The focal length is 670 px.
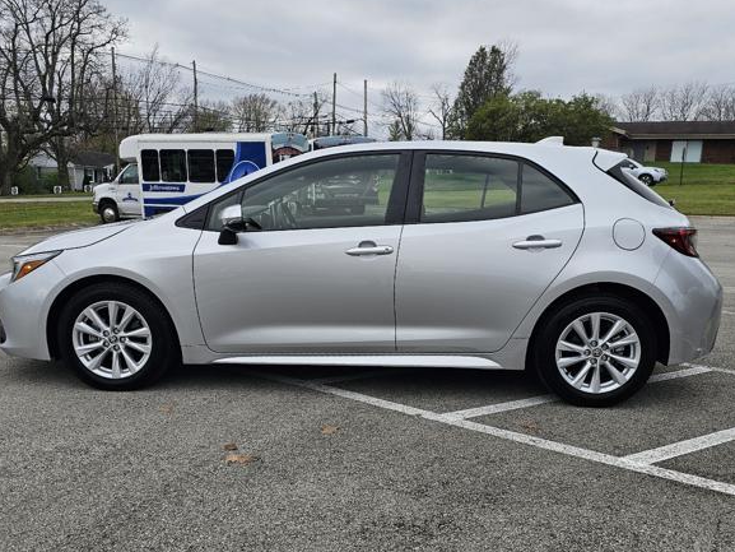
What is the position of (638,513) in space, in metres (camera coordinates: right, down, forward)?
(1.16, 1.01, 2.85)

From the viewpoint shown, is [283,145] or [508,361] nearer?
[508,361]

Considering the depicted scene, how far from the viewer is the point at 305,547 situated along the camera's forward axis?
101 inches

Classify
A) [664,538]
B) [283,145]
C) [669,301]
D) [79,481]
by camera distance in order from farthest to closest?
[283,145] > [669,301] > [79,481] > [664,538]

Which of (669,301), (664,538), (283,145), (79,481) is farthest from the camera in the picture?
(283,145)

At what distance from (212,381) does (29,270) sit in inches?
55.3

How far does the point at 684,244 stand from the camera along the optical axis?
402 centimetres

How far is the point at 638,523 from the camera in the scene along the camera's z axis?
2.77m

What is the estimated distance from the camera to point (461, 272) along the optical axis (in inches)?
159

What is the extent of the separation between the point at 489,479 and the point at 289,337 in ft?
5.36

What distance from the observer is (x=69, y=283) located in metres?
4.31

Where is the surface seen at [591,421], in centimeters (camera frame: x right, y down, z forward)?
(131, 85, 391)

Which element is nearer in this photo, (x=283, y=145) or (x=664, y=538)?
(x=664, y=538)

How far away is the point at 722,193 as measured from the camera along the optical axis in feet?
107

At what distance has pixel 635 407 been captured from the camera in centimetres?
416

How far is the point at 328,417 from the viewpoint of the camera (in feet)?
13.0

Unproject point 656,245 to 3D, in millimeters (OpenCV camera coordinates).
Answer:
(1721, -182, 3983)

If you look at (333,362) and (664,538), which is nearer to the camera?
(664,538)

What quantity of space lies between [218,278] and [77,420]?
1.17 meters

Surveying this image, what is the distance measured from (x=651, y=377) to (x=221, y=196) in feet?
10.8

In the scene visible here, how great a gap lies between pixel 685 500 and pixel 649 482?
7.7 inches

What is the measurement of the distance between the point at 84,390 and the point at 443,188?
8.95ft

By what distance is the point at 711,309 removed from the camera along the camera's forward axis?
13.3 ft
